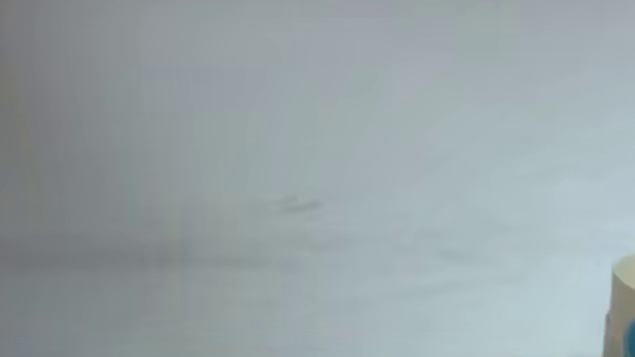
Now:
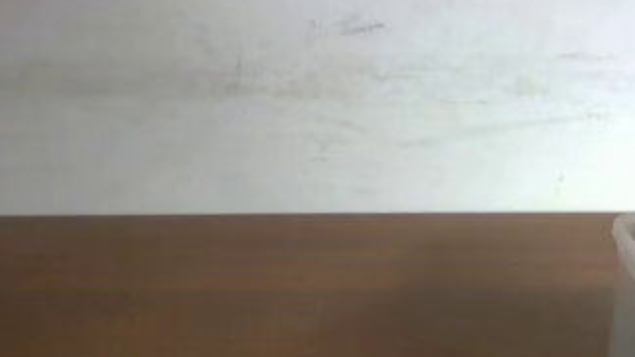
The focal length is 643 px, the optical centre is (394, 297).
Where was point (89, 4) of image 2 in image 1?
[47, 188]
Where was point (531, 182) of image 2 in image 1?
[465, 337]
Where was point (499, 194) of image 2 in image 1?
[436, 348]
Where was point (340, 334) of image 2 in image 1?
out of view
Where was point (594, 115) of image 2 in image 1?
[518, 277]
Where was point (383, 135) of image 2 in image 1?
[325, 298]
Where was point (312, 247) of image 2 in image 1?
out of view
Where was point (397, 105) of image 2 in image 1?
[337, 272]
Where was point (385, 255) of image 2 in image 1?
out of view
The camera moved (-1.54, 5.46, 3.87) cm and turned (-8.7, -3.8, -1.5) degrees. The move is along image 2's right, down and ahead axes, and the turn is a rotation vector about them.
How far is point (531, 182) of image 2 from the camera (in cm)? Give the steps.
In image 1: (465, 337)
Lens distortion: small
Without the rotation = (465, 337) rotated by (8.7, 3.8, 1.5) degrees = (509, 241)
Shift in y = 241 - 182 = 59 px
Pixels from centre = 241 - 297 = -56 px
Depth = (focal length * move down - pixels from centre * move ahead) / shift = (643 * 5.46 - (-56) * 3.87) / 59 = (3510.78 - (-216.72)) / 59 = 3727.5 / 59 = 63.2 cm
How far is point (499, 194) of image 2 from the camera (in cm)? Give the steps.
In image 1: (436, 348)
Lens distortion: small
Without the rotation = (436, 348) rotated by (8.7, 3.8, 1.5) degrees = (479, 252)
Shift in y = 252 - 194 = 58 px
Pixels from centre = 252 - 297 = -45 px
Depth = (focal length * move down - pixels from centre * move ahead) / shift = (643 * 5.46 - (-45) * 3.87) / 58 = (3510.78 - (-174.15)) / 58 = 3684.93 / 58 = 63.5 cm
